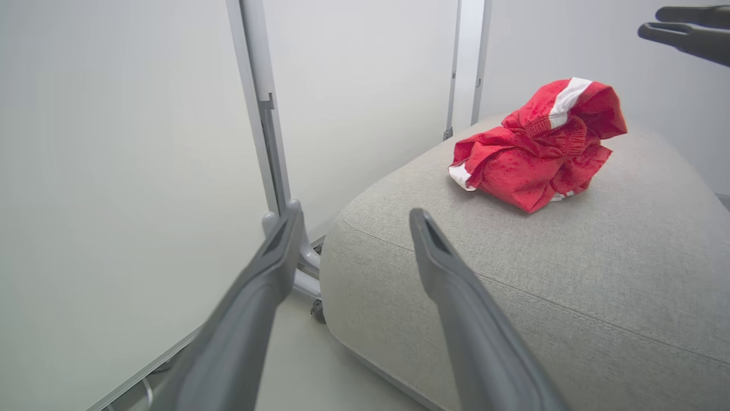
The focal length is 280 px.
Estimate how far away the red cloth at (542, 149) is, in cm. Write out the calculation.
Physical size ~ 13.2 cm
Opposite edges: (517, 110), (572, 194)
Size in pixels = sqrt((572 - 517)**2 + (194 - 110)**2) = 100 px
Distance = focal length * physical size / size in pixels = 280 * 13.2 / 100 = 37.0 cm
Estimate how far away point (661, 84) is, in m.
0.91
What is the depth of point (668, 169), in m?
0.46
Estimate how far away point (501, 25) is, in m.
1.23
